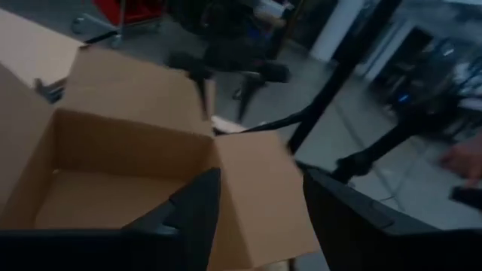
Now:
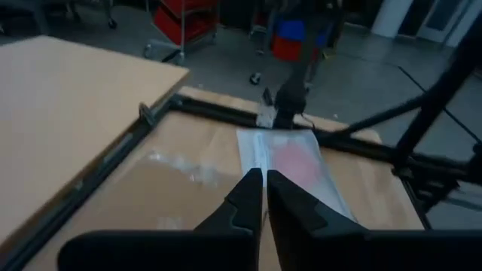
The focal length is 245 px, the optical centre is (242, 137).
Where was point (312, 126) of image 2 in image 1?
[214, 126]
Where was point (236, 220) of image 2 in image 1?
on the gripper
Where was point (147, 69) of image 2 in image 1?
[58, 44]
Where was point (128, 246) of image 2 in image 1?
on the gripper
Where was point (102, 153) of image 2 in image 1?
out of view
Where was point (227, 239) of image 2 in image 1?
on the gripper
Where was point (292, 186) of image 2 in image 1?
on the gripper
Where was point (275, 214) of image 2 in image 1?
on the gripper
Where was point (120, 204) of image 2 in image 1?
out of view
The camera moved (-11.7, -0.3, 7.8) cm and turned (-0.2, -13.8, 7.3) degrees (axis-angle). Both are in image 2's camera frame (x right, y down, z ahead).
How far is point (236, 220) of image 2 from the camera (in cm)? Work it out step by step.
Same point in image 1: it moves with the camera, so can't triangulate
Estimated depth: about 6.2 cm
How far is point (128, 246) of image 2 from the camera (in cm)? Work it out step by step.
Same point in image 1: it moves with the camera, so can't triangulate
Estimated depth: about 3.5 cm
